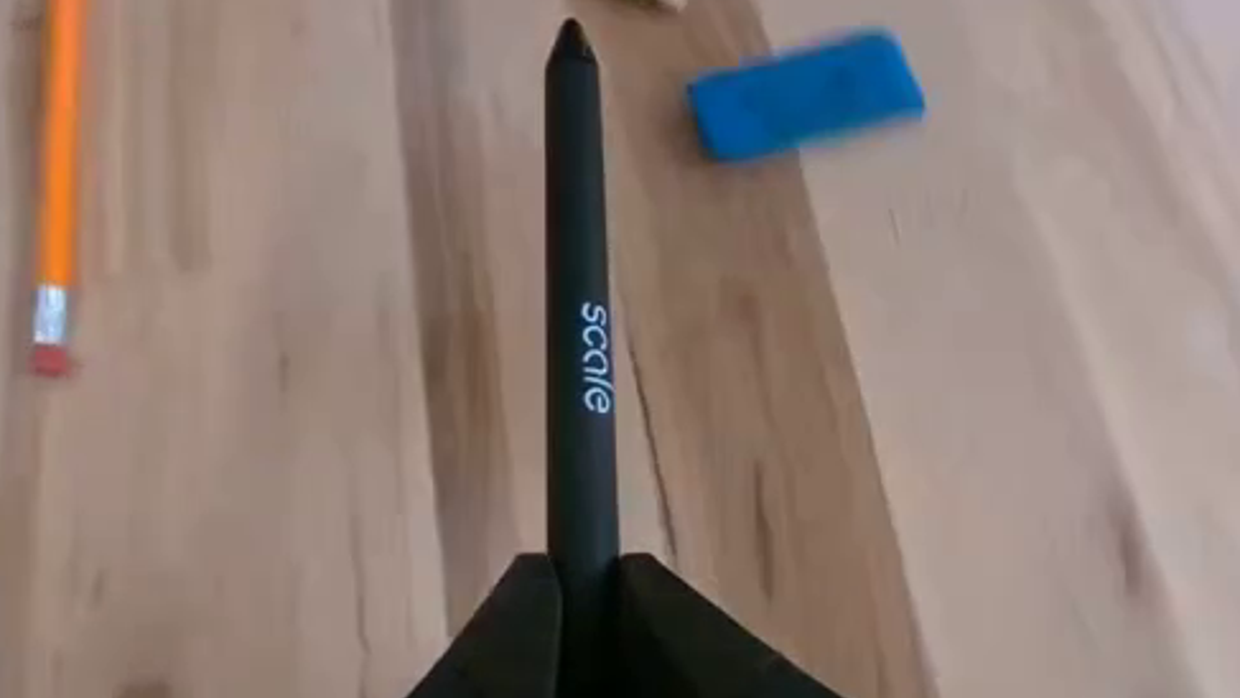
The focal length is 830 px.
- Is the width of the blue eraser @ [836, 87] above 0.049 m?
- No
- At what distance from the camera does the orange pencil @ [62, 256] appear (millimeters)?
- 192 mm
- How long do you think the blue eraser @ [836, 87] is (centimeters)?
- 5 cm
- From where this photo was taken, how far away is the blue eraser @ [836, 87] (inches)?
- 7 in
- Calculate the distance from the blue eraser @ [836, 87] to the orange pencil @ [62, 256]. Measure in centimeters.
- 18 cm
